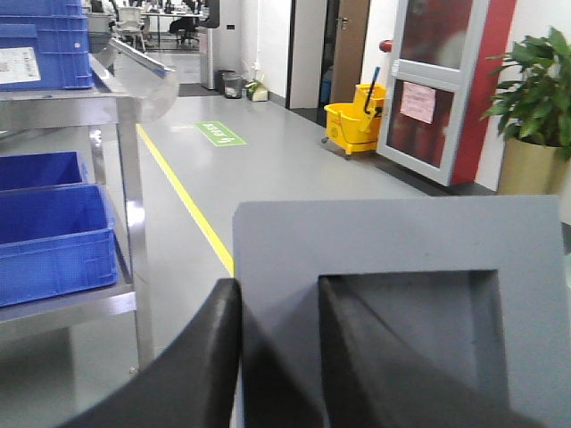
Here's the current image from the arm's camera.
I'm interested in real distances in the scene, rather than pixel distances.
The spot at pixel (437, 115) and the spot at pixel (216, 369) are 2845mm apart.
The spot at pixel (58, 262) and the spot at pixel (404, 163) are 2408mm apart.
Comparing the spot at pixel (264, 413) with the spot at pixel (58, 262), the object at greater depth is the spot at pixel (58, 262).
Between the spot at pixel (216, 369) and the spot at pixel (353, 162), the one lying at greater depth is the spot at pixel (353, 162).
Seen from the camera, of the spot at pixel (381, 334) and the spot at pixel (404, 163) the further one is the spot at pixel (404, 163).
